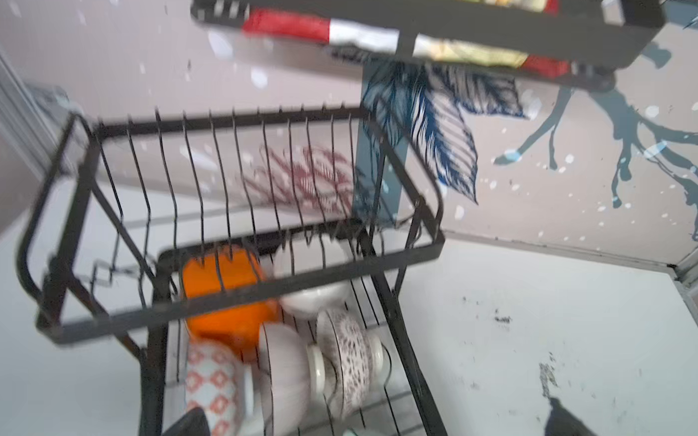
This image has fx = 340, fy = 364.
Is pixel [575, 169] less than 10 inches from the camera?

no

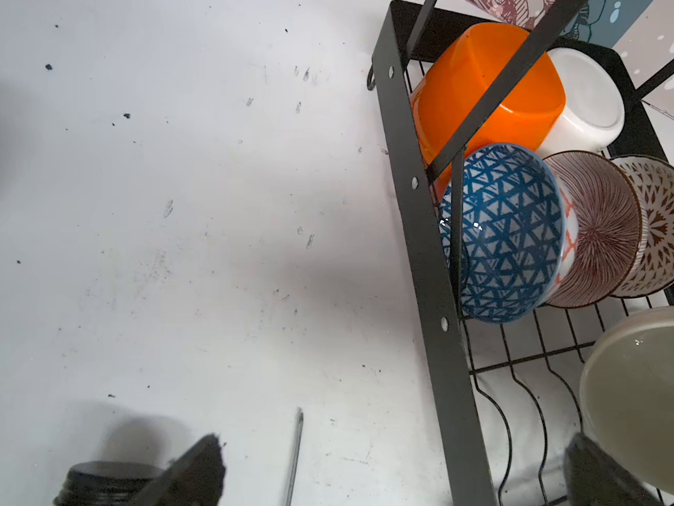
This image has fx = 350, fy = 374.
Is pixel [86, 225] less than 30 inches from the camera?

yes

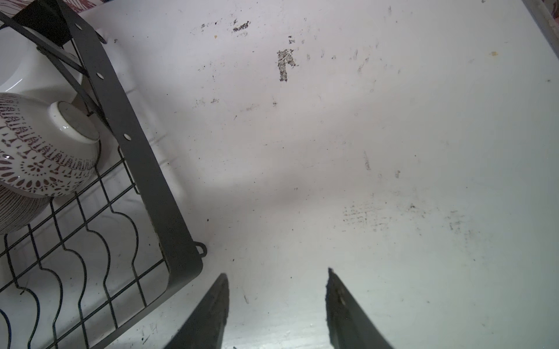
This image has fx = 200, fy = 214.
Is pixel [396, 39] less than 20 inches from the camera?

yes

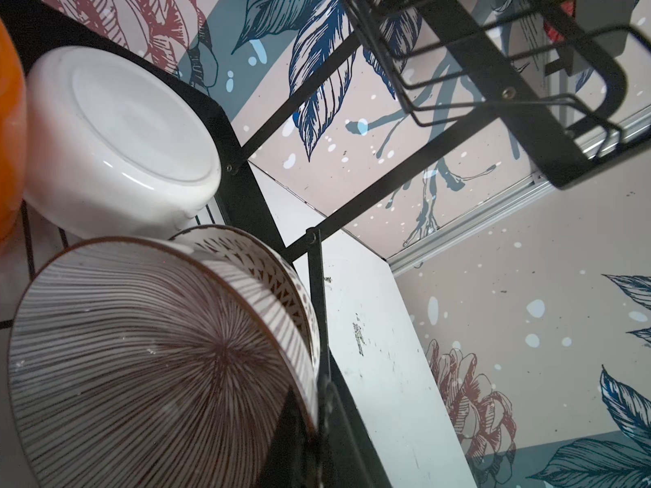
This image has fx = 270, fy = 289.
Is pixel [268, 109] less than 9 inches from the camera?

no

